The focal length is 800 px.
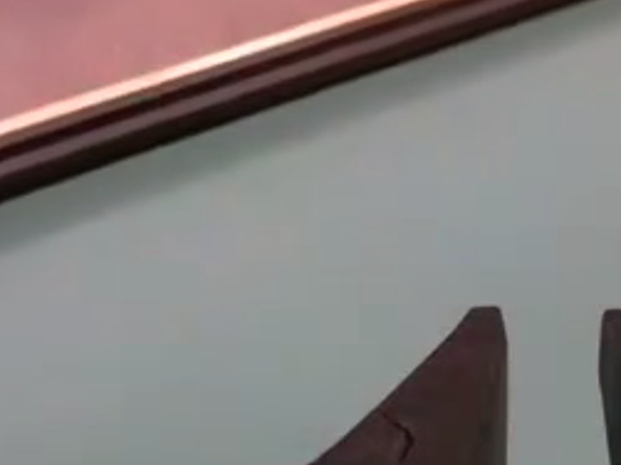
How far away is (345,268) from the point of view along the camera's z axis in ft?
1.045

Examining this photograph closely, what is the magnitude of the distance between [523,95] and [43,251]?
0.680 feet

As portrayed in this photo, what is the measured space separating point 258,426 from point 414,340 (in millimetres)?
63

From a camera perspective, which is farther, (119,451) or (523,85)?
(523,85)

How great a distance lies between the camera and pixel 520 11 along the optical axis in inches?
14.48

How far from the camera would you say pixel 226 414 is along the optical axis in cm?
29.5

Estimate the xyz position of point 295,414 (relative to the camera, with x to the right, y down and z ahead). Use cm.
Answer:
(-0.4, 6.4, 29.3)

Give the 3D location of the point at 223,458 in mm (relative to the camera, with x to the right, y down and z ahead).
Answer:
(-27, 77, 288)

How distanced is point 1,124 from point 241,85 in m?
0.095

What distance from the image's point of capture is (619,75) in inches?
13.89

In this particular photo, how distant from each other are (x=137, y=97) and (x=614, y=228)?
20.4cm

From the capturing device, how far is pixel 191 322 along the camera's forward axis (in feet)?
1.027

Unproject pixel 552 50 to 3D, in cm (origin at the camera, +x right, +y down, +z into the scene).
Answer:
(11.4, -8.6, 36.2)

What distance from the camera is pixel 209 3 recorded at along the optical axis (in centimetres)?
148.0

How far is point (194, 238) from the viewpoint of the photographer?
13.00 inches

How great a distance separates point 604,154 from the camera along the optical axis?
33.3 cm

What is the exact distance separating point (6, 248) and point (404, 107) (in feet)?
0.547

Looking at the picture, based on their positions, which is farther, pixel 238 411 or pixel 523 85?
pixel 523 85

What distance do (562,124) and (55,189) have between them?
0.695 ft

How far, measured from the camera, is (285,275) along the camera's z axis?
1.047 feet

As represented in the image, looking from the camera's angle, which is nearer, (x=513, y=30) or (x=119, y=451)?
(x=119, y=451)
